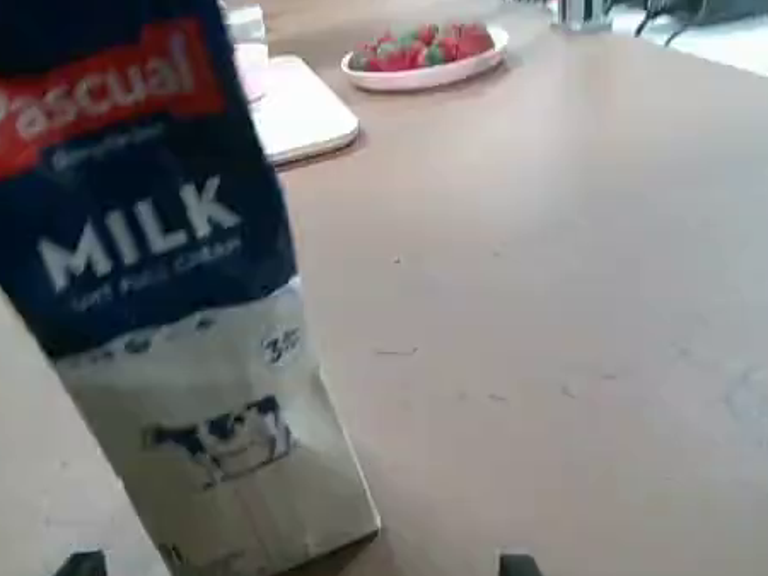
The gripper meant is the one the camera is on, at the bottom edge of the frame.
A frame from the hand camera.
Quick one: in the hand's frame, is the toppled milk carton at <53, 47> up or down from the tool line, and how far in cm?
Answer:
Up 11.3 cm
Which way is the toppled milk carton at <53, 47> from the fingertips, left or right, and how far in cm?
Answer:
Left 5.0 cm
